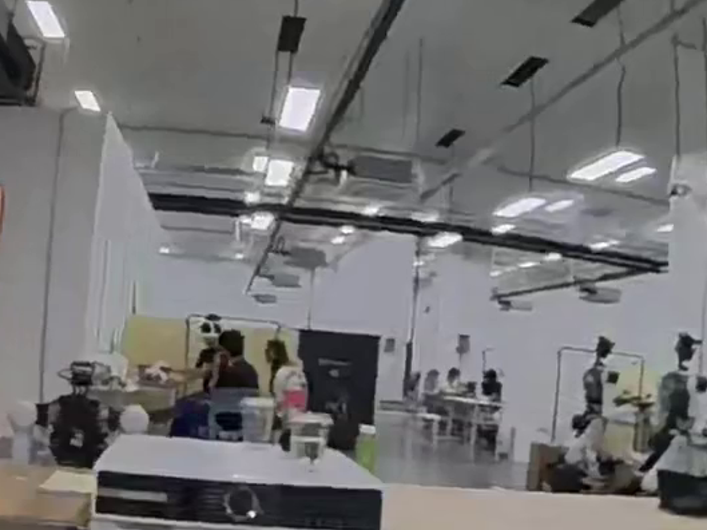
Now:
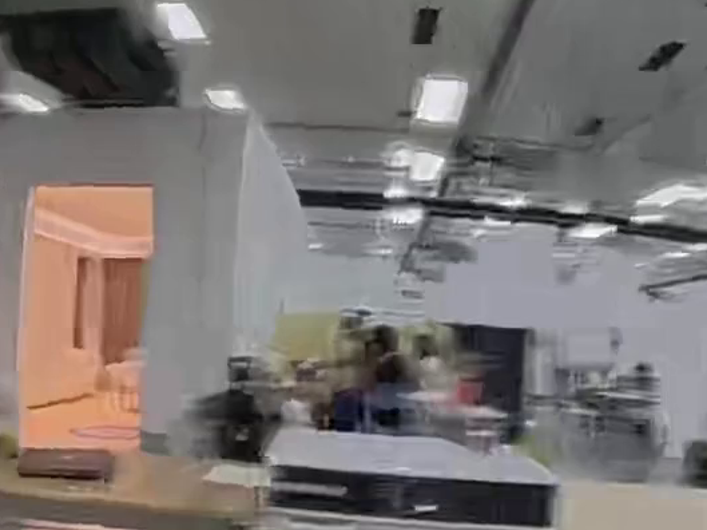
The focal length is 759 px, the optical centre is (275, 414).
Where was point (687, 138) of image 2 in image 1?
[544, 151]
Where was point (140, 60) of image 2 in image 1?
[5, 58]
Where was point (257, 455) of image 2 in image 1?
[89, 461]
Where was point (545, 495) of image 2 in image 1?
[373, 500]
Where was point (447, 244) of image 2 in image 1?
[304, 250]
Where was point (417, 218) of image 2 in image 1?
[269, 224]
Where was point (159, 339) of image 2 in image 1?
[4, 342]
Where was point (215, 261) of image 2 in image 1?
[66, 264]
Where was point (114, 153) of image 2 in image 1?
out of view
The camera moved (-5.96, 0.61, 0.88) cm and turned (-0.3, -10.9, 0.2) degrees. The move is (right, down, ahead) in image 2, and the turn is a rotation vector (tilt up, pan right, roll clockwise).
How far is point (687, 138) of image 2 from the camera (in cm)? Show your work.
Same point in image 1: (544, 151)
Lens distortion: too large to triangulate
Depth ≈ 760.2 cm
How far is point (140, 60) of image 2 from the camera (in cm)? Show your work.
Same point in image 1: (5, 58)
Lens distortion: too large to triangulate
Depth ≈ 550.2 cm
